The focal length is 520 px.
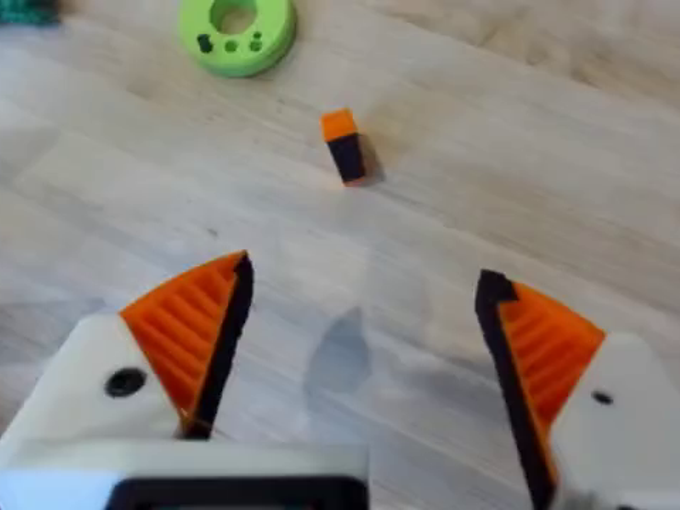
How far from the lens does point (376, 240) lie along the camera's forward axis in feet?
1.220

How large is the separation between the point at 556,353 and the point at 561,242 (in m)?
0.207

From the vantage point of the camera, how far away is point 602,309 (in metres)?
0.344

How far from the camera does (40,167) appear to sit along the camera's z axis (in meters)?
0.416

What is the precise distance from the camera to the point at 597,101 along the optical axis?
36.9cm

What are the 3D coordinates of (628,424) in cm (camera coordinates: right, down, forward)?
(8.1, 4.8, 14.3)

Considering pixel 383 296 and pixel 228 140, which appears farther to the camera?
pixel 228 140

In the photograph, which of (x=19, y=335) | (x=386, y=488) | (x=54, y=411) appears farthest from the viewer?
(x=19, y=335)

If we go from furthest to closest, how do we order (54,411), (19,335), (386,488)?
(19,335), (386,488), (54,411)

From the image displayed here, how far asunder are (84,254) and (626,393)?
0.373m

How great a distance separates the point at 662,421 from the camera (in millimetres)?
145

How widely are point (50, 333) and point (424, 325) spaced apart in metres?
0.273

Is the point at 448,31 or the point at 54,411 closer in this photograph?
the point at 54,411

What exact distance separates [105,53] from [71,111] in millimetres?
55

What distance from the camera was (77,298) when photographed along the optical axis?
0.392 meters

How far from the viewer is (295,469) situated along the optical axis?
0.375 ft

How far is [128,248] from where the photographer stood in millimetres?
394

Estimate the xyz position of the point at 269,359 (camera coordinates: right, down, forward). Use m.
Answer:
(-0.049, 0.073, 0.366)

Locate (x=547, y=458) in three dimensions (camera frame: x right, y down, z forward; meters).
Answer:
(0.057, 0.056, 0.141)

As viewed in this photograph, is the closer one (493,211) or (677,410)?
(677,410)

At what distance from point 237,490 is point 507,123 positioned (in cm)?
33.6

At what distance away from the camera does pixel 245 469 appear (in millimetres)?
114
